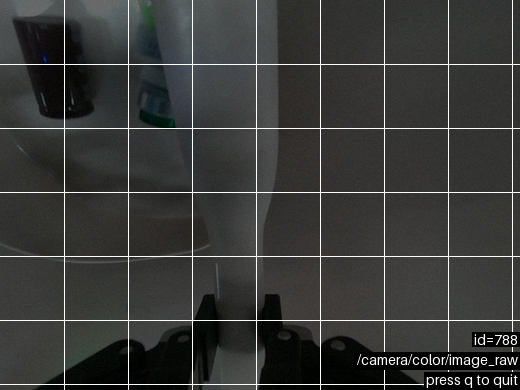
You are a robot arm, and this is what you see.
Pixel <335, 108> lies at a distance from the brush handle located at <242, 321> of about 13.7cm.
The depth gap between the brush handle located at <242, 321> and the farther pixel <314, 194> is 9.3cm.
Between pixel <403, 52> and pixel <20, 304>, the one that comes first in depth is pixel <403, 52>.
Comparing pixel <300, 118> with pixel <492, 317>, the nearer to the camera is pixel <300, 118>.
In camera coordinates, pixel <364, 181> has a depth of 22.5cm.
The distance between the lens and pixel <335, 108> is 19.8cm.
